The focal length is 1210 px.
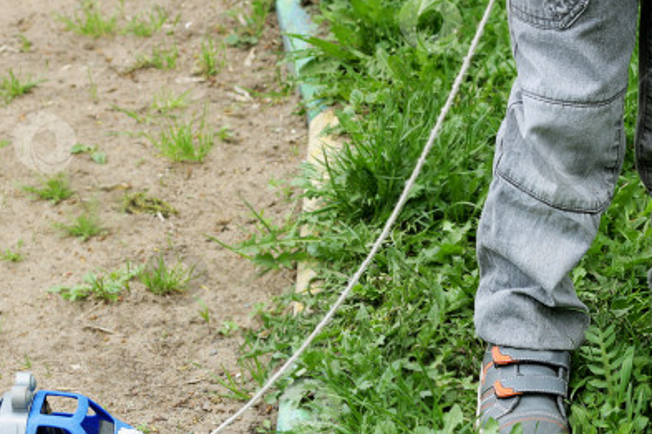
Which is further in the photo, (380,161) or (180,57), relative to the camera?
(180,57)

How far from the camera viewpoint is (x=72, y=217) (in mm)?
3517

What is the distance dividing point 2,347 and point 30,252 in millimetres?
436

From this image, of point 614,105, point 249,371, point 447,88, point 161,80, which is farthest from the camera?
point 161,80

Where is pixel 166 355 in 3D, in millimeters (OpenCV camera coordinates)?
(-390, 341, 2982)

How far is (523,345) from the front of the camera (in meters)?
2.50

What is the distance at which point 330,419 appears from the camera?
8.53 feet

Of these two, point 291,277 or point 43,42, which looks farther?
point 43,42

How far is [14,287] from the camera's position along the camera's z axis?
3225 mm

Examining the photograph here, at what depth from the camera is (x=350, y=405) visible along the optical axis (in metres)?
2.59

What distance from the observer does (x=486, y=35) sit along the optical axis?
3836 mm

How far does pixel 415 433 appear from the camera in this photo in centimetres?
244

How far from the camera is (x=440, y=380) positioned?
2.68m

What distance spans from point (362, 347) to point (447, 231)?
479 millimetres

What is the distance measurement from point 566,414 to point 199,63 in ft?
7.22

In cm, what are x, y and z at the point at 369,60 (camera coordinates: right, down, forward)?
(14, -48, 379)

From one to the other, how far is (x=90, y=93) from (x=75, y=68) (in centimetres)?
22

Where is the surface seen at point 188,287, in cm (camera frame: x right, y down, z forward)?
(-36, 19, 324)

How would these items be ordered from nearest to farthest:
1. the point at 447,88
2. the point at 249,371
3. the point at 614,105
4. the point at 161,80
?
the point at 614,105 → the point at 249,371 → the point at 447,88 → the point at 161,80

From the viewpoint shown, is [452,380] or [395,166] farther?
[395,166]

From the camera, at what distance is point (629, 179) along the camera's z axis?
3.23 metres

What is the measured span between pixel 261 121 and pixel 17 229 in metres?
0.89

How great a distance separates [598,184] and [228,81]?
199 centimetres
